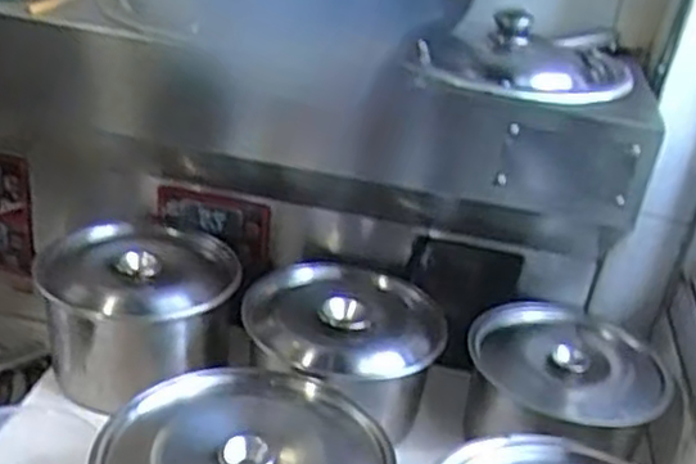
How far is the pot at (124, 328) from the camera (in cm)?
99.0
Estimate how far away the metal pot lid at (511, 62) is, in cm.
85.3
